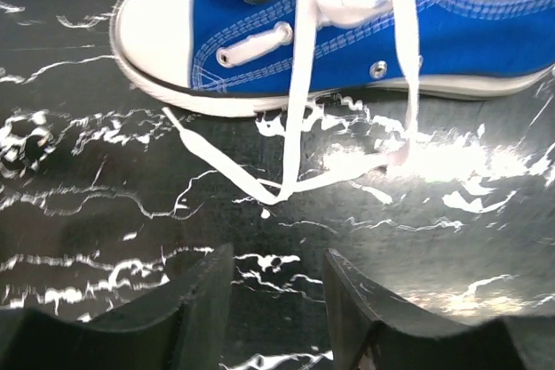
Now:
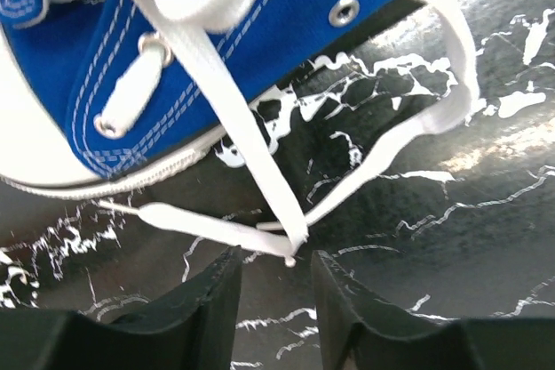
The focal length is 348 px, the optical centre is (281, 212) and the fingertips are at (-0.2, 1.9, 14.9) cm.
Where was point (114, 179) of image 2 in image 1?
[194, 94]
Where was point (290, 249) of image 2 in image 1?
[271, 205]
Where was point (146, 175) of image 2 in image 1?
[210, 106]
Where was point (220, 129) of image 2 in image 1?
[276, 101]
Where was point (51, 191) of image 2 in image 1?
[145, 79]
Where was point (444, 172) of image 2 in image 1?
[387, 196]
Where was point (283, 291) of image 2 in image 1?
[250, 234]
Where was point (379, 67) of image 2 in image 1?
[376, 120]
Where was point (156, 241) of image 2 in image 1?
[177, 159]
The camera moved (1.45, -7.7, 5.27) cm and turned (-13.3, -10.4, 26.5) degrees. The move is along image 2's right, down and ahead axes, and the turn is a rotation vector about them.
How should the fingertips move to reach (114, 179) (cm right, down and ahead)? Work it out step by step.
Same point in image 1: (194, 94)
Lens distortion: small
Without the rotation = (194, 94) rotated by (13.3, 10.4, -26.5) degrees = (188, 47)
Parallax in y = 47 - 179 = -132 px
Pixels from centre = 47 - 212 = -165 px
Depth = (focal length * move down - pixels from centre * move ahead) / parallax = (348 * (-7.7) - (-165) * 5.27) / (-132) = (-2679.6 - (-869.55)) / (-132) = -1810.05 / (-132) = 13.7 cm
Right of the camera = (x - centre x) * depth / focal length = (114 - 281) * 13.7 / 348 = -6.6 cm
Down from the camera = (y - centre y) * depth / focal length = (179 - 212) * 13.7 / 348 = -1.3 cm
From the fingertips = (right, down, depth) - fingertips = (-6.6, -1.3, 13.7) - (-0.2, 1.9, 14.9) = (-6.4, -3.2, -1.2) cm
Between the fingers? no
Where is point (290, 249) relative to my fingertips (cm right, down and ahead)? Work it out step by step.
Same point in image 1: (271, 205)
Lens distortion: small
Without the rotation = (271, 205) rotated by (13.3, 10.4, -26.5) degrees = (312, 115)
Parallax in y = 115 - 249 = -134 px
Pixels from centre = 115 - 212 = -97 px
Depth = (focal length * move down - pixels from centre * move ahead) / parallax = (348 * (-7.7) - (-97) * 5.27) / (-134) = (-2679.6 - (-511.19)) / (-134) = -2168.41 / (-134) = 16.2 cm
Right of the camera = (x - centre x) * depth / focal length = (290 - 281) * 16.2 / 348 = 0.4 cm
Down from the camera = (y - centre y) * depth / focal length = (249 - 212) * 16.2 / 348 = 1.7 cm
From the fingertips = (right, down, depth) - fingertips = (0.4, 1.7, 16.2) - (-0.2, 1.9, 14.9) = (0.6, -0.2, 1.3) cm
Between the fingers? maybe
